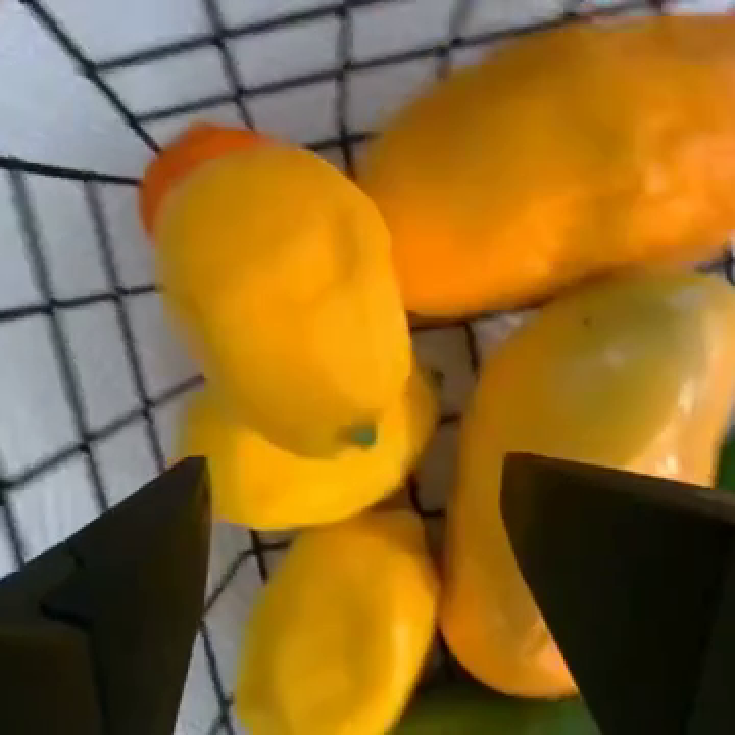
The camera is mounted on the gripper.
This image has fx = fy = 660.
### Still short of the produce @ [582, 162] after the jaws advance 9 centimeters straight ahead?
No.

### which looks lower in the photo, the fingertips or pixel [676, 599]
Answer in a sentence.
Pixel [676, 599] is lower in the photo.

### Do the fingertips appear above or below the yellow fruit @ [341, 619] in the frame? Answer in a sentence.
The fingertips appear above the yellow fruit @ [341, 619] in the frame.

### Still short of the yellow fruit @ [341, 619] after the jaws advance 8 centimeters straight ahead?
No.

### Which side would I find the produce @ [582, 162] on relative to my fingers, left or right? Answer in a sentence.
With the gripper as reference, the produce @ [582, 162] sits to the right.

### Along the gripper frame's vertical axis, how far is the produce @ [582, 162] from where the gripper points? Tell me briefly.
Go 4.8 centimeters up.

